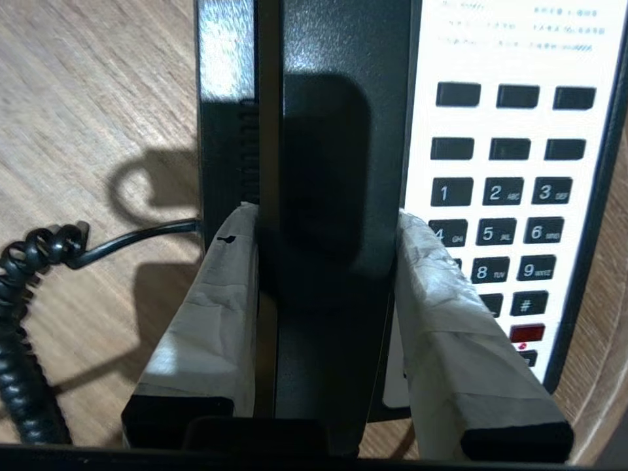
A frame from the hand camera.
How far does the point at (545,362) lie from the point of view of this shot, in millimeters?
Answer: Approximately 187 millimeters
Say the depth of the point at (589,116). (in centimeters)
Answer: Approximately 17.2 centimeters
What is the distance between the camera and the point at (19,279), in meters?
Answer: Approximately 0.164 meters
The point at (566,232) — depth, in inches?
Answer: Approximately 7.0 inches
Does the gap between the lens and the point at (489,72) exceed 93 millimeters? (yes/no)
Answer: Yes
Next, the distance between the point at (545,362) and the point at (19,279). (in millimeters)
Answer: Approximately 220 millimeters
